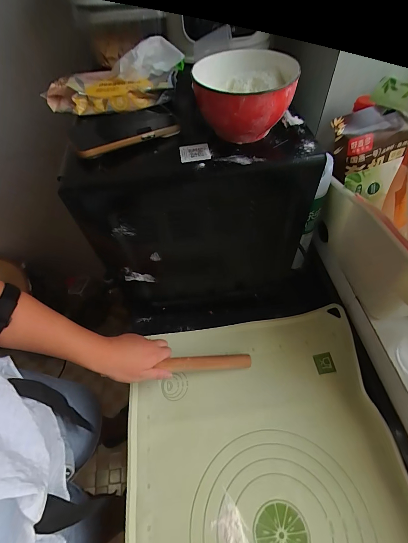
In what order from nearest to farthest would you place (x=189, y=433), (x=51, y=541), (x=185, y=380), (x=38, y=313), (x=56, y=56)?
(x=51, y=541), (x=38, y=313), (x=189, y=433), (x=185, y=380), (x=56, y=56)

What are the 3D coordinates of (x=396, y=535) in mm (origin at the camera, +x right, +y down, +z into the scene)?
(278, 381, 393)

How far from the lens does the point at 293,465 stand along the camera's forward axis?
1.459 ft

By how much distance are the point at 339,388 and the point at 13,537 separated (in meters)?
0.495

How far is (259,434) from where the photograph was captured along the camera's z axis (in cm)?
47.3

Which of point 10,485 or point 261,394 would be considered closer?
point 10,485

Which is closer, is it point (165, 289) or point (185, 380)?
point (185, 380)

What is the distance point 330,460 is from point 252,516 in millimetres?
150

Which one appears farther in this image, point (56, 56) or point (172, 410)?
point (56, 56)

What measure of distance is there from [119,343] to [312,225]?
1.358 feet

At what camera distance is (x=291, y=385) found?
0.521m

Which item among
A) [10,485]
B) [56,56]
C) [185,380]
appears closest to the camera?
[10,485]

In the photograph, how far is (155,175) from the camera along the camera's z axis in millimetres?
362

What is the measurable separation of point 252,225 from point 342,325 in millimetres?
285

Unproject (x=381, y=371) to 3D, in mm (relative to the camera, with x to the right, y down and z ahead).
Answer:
(309, 174, 473)

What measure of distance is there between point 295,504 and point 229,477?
0.104 meters

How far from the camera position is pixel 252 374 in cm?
53.7

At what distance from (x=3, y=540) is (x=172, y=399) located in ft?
1.019

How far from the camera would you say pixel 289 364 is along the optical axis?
0.540 meters

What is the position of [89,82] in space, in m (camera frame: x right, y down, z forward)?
(-0.198, -0.328, 0.471)

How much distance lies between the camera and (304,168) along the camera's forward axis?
0.342 metres

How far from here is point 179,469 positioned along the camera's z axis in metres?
0.448

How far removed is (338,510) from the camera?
0.410 metres
